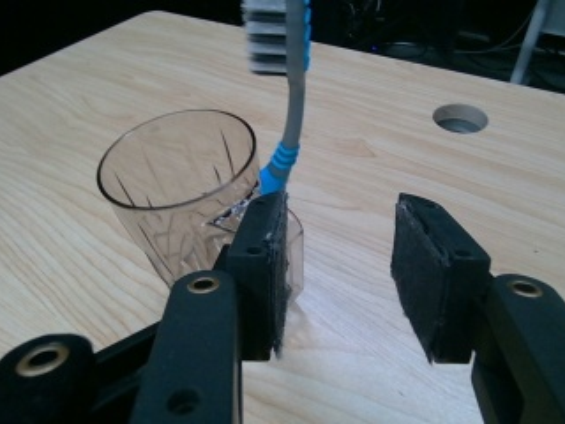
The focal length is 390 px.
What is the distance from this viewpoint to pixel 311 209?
29.3 centimetres

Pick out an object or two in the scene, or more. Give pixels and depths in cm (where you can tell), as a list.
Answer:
- toothbrush (290, 98)
- cup (175, 188): 24.1 cm

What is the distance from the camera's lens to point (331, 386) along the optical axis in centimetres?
20.2

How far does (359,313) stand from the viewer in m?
0.229

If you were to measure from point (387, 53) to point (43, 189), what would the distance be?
1852 mm

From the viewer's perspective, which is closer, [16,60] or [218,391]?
[218,391]

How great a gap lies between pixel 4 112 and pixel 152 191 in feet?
1.153

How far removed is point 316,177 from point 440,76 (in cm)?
20.6

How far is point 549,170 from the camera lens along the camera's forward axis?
0.948 ft

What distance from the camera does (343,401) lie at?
7.70 inches

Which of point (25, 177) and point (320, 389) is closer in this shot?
point (320, 389)

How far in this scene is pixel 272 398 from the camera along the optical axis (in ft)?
0.662

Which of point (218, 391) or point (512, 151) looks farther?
point (512, 151)

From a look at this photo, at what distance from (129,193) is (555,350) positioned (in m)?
0.200

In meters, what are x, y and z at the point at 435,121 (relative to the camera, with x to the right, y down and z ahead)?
(0.151, -0.090, 0.369)

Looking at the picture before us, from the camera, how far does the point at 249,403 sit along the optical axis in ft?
0.661

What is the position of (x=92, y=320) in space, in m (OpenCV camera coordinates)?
(-0.119, 0.069, 0.251)

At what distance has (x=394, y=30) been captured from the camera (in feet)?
6.144
